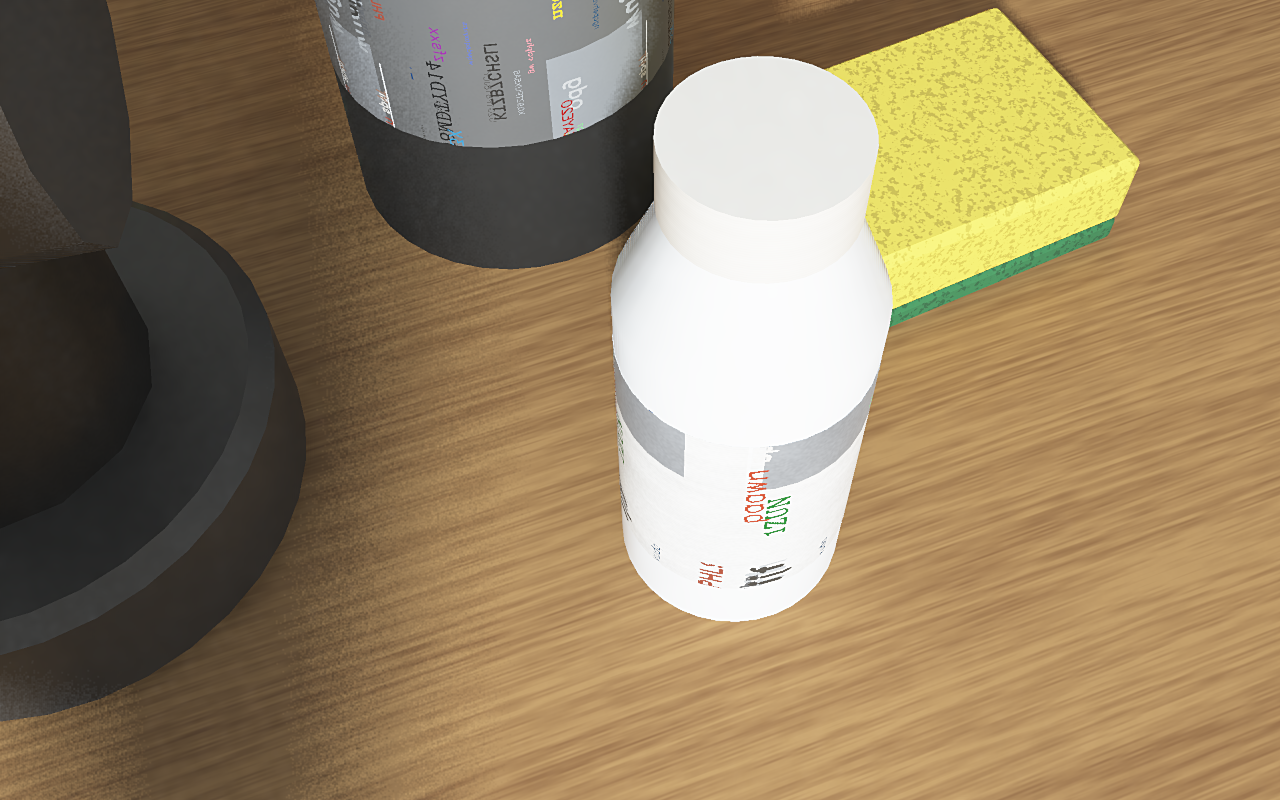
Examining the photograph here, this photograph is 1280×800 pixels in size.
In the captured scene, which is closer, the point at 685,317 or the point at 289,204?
the point at 685,317

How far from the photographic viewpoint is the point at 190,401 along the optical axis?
247 millimetres

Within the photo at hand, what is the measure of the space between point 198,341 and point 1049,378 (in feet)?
0.578

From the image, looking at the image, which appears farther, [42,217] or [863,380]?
[863,380]

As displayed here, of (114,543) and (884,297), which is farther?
(114,543)

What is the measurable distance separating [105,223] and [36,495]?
68mm

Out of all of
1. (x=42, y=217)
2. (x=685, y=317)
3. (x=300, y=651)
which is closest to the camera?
(x=42, y=217)

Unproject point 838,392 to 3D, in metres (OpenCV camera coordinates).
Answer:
(0.029, -0.001, 0.199)

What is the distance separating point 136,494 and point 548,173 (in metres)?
0.106

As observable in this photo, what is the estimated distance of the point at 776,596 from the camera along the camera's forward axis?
9.99 inches

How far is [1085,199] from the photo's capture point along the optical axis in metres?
0.291

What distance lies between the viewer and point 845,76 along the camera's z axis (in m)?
0.304

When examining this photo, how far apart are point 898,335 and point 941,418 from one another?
0.023 meters

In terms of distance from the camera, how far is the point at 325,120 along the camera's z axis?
0.334m

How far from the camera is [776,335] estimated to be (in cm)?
18.8

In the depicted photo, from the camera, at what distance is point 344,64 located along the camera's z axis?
27.5 cm

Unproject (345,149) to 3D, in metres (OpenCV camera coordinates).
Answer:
(-0.072, -0.062, 0.329)

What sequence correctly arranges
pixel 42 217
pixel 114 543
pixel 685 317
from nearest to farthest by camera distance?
1. pixel 42 217
2. pixel 685 317
3. pixel 114 543

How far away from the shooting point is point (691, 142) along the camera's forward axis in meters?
0.178

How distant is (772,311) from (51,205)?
94 mm

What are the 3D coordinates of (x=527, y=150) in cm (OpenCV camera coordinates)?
(-2.3, -5.1, 27.6)

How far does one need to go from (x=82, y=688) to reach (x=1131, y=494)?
0.207 metres

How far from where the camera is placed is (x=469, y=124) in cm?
26.9
